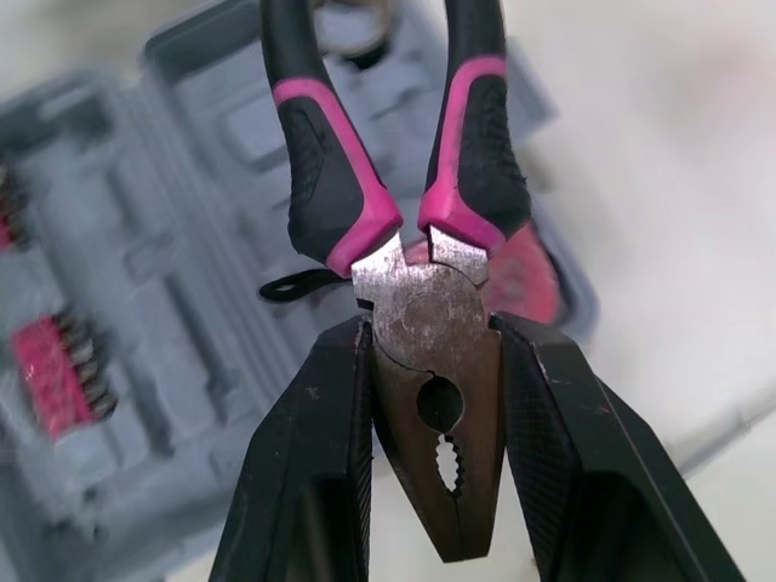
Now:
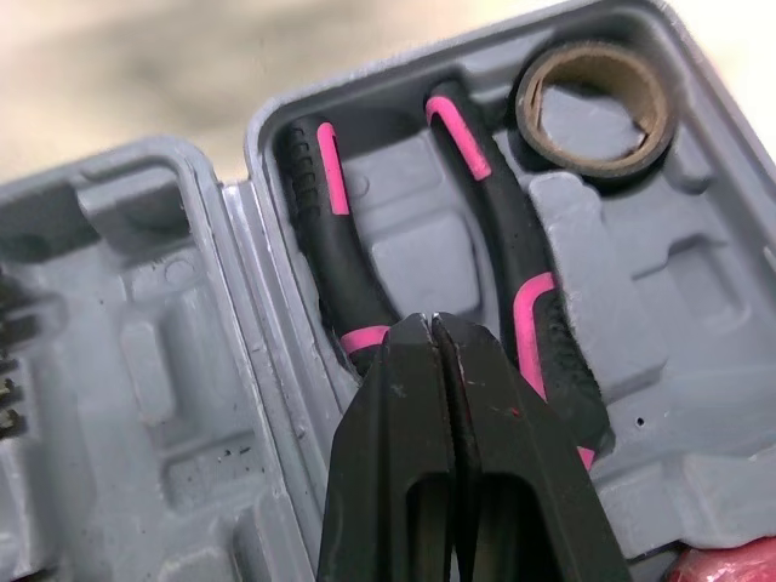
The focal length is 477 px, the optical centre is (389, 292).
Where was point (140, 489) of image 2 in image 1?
[113, 268]
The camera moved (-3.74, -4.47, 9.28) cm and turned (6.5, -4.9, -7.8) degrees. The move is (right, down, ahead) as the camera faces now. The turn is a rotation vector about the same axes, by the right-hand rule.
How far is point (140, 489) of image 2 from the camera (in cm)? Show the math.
In image 1: (113, 268)
Lens distortion: small
Corrected for the turn = (113, 268) rotated by (-6.5, 4.9, 7.8) degrees = (168, 289)
Parallax in y = 289 - 489 = -200 px
Pixels from centre = 289 - 292 = -3 px
Depth = (focal length · move down - pixels from centre · move ahead) / parallax = (477 · (-4.47) - (-3) · 9.28) / (-200) = (-2132.19 - (-27.84)) / (-200) = -2104.35 / (-200) = 10.5 cm
